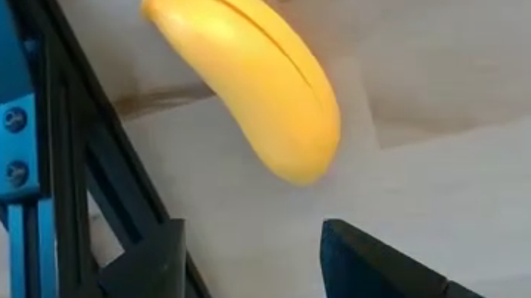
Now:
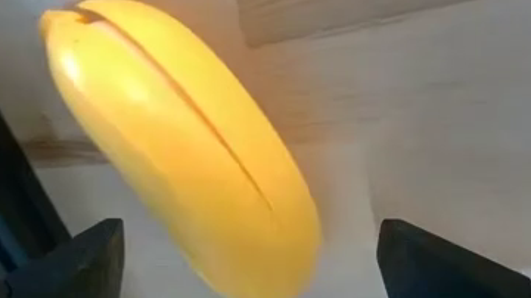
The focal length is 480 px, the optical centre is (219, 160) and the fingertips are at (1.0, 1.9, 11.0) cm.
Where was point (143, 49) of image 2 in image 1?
[229, 3]
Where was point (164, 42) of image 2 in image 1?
out of view
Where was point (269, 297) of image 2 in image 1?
[310, 171]
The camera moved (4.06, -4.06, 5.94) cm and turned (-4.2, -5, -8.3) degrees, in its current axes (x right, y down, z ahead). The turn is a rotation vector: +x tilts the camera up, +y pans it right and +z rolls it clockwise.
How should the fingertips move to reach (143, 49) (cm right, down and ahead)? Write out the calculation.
Match in image 1: (229, 3)
Lens distortion: small
Without the rotation = (229, 3) rotated by (4.2, 5, 8.3) degrees = (298, -32)
Parallax in x = 298 - 143 = 155 px
Pixels from centre = 298 - 219 = 79 px
Depth = (focal length × move right - pixels from centre × move ahead) / parallax = (480 × 4.06 - 79 × 5.94) / 155 = (1948.8 - 469.26) / 155 = 1479.54 / 155 = 9.5 cm
Right of the camera = (x - centre x) × depth / focal length = (143 - 219) × 9.5 / 480 = -1.5 cm
Down from the camera = (y - centre y) × depth / focal length = (49 - 160) × 9.5 / 480 = -2.2 cm
From the fingertips = (right, down, depth) - fingertips = (-1.5, -2.2, 9.5) - (1.0, 1.9, 11.0) = (-2.5, -4.1, -1.5) cm
If I closed now, would that point be between the fingertips? no
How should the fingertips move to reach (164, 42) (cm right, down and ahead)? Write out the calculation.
Match in image 1: out of view, so can't triangulate
Estimated depth ≈ 9.9 cm
Right of the camera = (x - centre x) × depth / focal length = (164 - 219) × 9.9 / 480 = -1.1 cm
Down from the camera = (y - centre y) × depth / focal length = (42 - 160) × 9.9 / 480 = -2.4 cm
From the fingertips = (right, down, depth) - fingertips = (-1.1, -2.4, 9.9) - (1.0, 1.9, 11.0) = (-2.1, -4.3, -1.1) cm
If I closed now, would that point be between the fingertips? no
